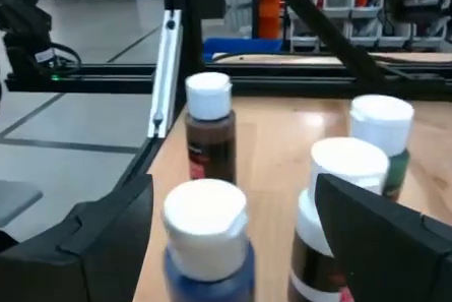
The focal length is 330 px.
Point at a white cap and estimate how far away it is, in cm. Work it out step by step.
Pixel: (205, 212)
Edge pixels: (204, 179), (208, 280)
Size in pixels = √((208 − 204)² + (280 − 179)²) = 101 px
Real size ≈ 3.2 cm
Depth = focal length × real size ÷ size in pixels = 330 × 3.2 ÷ 101 = 10.5 cm
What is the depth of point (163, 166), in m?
0.296
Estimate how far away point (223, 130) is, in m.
0.205
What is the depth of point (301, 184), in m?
0.261
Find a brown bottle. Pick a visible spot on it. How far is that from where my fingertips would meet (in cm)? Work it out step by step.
Where the fingertips would meet: at (233, 188), depth ≈ 10.9 cm
Brown bottle: at (210, 117), depth ≈ 20.2 cm
Ahead = object depth − fingertip depth = 20.2 − 10.9 = 9.3 cm
Right of the fingertips ≈ -0.5 cm
Down from the fingertips ≈ -2.7 cm
Distance = √(ahead² + right² + down²) = √(9.3² + (-0.5)² + (-2.7)²) = 9.7 cm
